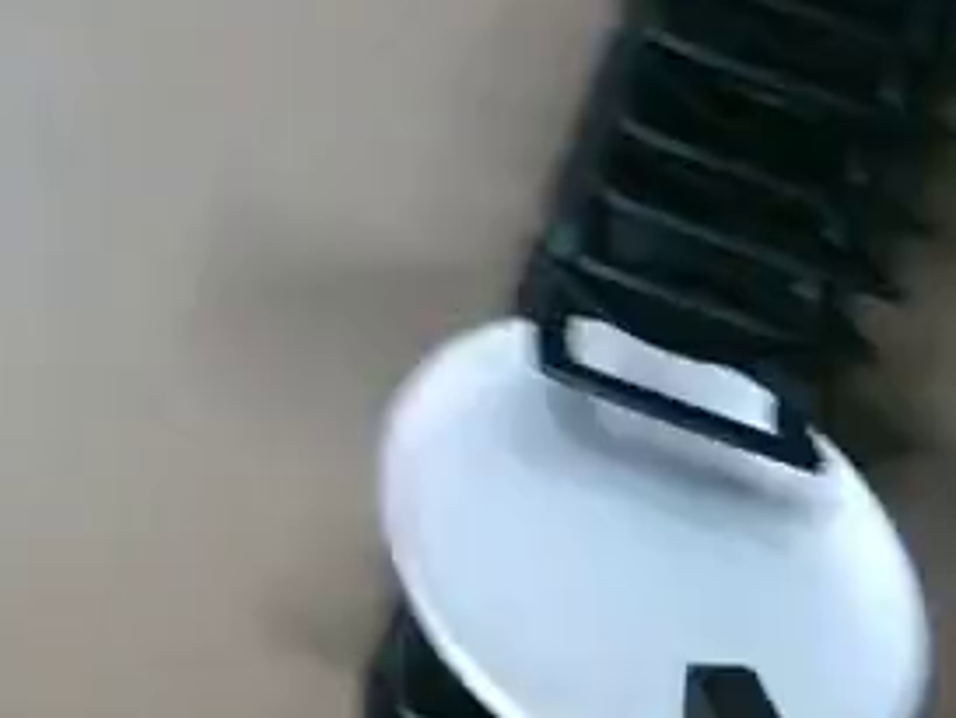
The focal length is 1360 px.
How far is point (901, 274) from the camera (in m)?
0.512
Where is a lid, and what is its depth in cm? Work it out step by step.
Location: (586, 548)
Edge pixels: (384, 482), (922, 695)
Apparent size = sqrt((922 - 384)^2 + (695 - 482)^2) = 579 px
Real size ≈ 17.6 cm
Distance = focal length * real size / apparent size = 1360 * 17.6 / 579 = 41.3 cm
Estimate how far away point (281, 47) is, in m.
0.506
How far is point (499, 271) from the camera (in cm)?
51.9
